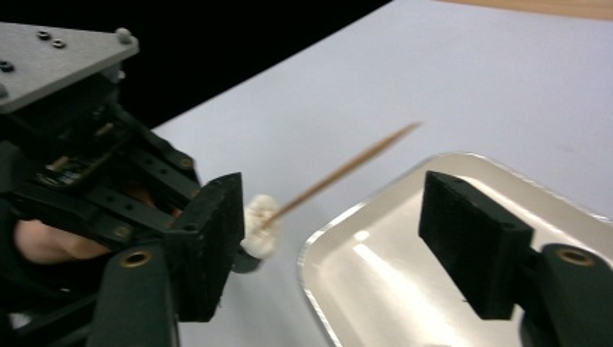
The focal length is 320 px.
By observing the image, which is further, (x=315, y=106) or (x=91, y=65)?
(x=315, y=106)

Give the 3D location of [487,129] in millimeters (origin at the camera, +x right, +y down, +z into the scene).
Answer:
(149, -36, 256)

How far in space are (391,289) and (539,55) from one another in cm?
27.7

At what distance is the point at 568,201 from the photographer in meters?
0.172

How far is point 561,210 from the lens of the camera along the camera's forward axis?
0.176 metres

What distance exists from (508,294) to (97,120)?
17.3 centimetres

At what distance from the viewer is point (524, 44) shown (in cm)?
32.3

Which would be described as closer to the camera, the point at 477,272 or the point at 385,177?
the point at 477,272

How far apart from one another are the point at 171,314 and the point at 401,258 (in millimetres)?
171

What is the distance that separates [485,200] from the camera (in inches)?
3.05

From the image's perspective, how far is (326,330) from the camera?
18.4cm

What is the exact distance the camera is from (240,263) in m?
0.157

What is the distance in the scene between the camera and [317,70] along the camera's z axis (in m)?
0.436

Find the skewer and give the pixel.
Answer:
(347,169)

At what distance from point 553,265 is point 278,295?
178mm

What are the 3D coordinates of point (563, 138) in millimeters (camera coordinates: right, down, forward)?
(187, -25, 226)

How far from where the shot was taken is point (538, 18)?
1.146 ft

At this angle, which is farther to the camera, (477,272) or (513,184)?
(513,184)
